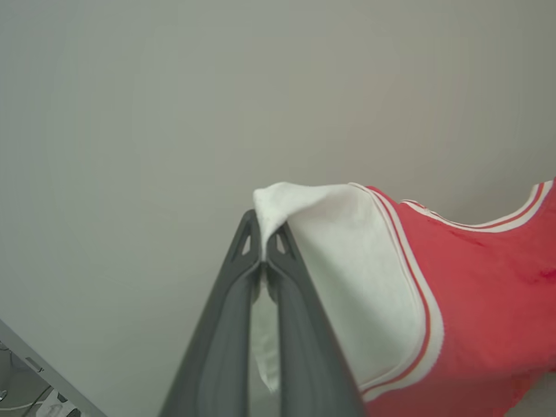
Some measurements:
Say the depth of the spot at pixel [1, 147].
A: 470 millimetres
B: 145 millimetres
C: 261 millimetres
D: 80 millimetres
C
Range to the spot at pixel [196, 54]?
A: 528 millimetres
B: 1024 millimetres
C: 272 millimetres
C
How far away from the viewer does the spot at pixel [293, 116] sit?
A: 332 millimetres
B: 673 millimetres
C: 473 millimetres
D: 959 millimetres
A
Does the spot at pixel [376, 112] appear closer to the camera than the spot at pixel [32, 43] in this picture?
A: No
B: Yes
A
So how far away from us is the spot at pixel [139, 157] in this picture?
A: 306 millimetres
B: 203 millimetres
A
